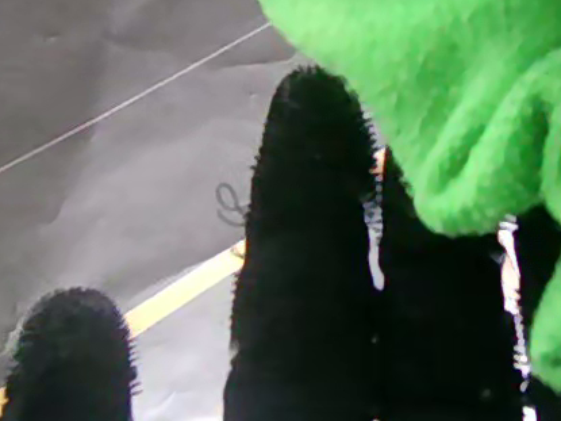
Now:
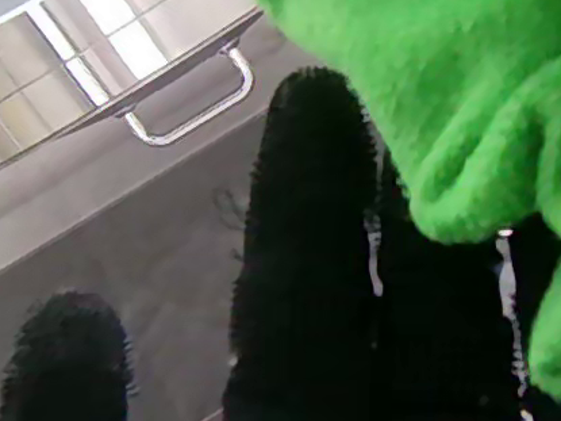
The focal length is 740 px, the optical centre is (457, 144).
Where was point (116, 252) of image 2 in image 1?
out of view
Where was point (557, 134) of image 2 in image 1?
moved
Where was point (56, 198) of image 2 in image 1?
out of view
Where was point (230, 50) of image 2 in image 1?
out of view
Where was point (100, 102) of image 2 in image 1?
out of view
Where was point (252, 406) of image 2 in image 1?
on the gripper
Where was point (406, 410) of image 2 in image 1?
on the gripper
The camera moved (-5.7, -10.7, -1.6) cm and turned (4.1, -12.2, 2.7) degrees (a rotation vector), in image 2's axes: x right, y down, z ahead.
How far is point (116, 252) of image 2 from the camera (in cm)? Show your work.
Match in image 1: out of view, so can't triangulate
Depth ≈ 50.7 cm
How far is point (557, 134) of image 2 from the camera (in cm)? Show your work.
Match in image 1: it moved, so can't triangulate
Depth ≈ 7.6 cm
